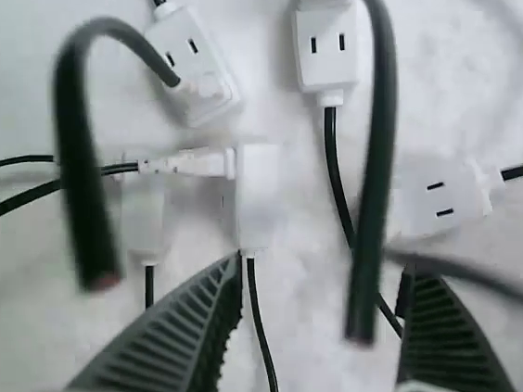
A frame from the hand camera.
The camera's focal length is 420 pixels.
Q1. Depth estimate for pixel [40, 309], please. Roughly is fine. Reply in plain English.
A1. Roughly 22 cm from the viewpoint.

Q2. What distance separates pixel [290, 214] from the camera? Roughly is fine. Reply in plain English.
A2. I'd say 20 cm.

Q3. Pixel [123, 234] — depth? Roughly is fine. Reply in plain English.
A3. 18 cm, roughly.

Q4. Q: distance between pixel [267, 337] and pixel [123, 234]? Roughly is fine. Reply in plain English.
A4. I get 9 cm.

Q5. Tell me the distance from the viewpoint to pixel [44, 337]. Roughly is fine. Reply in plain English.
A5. Looks like 23 cm.

